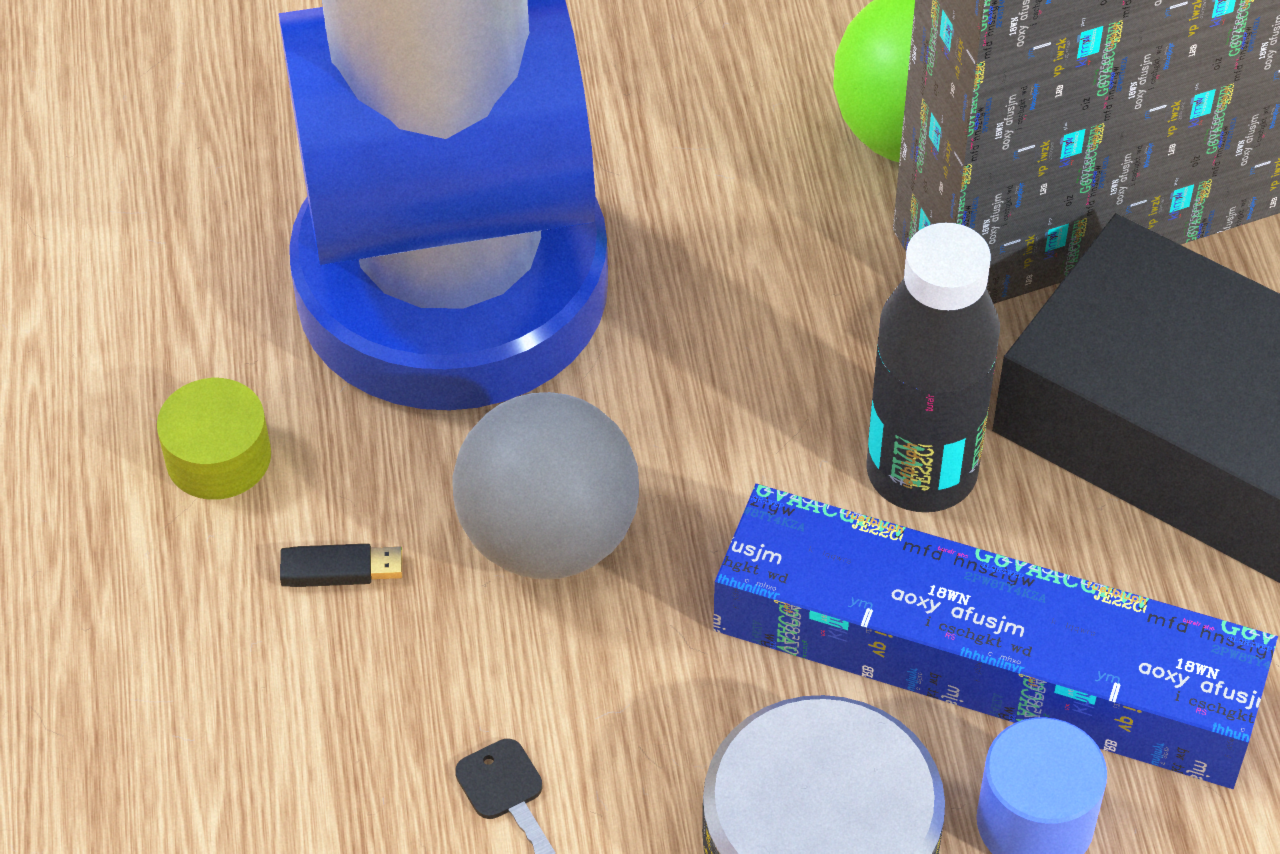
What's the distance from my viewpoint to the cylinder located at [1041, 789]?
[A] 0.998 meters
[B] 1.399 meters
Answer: A
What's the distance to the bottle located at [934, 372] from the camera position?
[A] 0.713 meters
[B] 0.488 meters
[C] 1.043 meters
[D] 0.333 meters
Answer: C
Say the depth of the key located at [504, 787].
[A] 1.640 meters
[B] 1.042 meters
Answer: B
